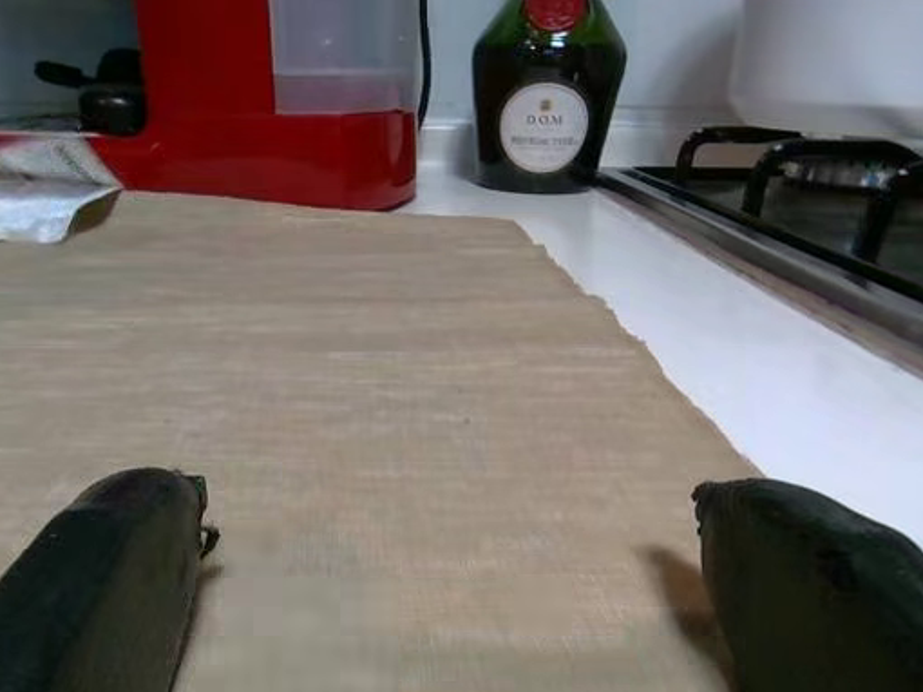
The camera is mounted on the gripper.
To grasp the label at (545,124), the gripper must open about 0.06 meters.
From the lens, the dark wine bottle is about 0.44 meters away.
